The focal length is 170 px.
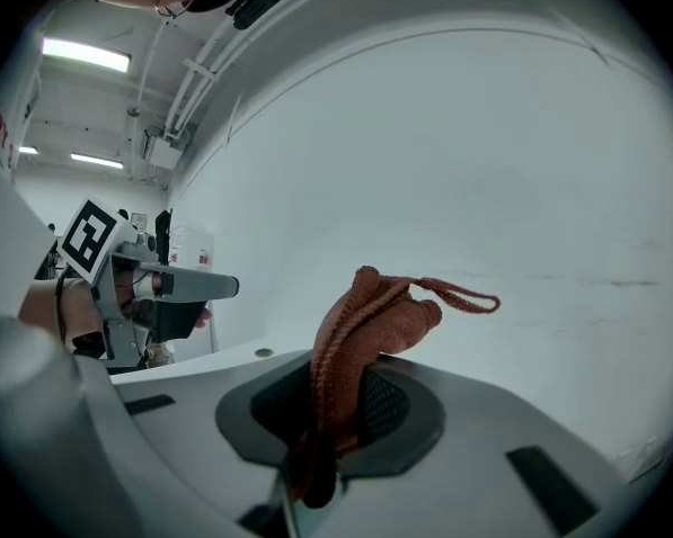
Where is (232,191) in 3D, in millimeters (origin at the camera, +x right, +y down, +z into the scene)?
(-677, -502, 961)

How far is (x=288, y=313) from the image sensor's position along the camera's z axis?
635mm

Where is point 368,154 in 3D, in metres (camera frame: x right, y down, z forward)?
(0.100, -0.367, 0.481)

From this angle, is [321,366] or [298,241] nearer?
[321,366]

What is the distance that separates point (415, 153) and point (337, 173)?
258 mm

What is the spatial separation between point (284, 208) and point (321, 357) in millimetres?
692

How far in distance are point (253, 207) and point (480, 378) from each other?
1.10 meters

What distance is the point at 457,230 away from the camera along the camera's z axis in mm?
355

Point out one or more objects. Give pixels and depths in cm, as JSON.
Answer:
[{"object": "cloth", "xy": [357, 333], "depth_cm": 8.2}]

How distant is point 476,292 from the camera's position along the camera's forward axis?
326mm

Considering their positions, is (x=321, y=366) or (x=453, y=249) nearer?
(x=321, y=366)

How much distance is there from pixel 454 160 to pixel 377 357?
0.52m

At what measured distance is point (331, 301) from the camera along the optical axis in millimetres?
531

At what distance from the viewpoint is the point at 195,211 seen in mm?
1470

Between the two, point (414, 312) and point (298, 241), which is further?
point (298, 241)

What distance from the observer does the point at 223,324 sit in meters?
0.96

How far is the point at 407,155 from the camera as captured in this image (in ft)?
1.37

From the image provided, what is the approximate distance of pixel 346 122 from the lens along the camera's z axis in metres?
0.53
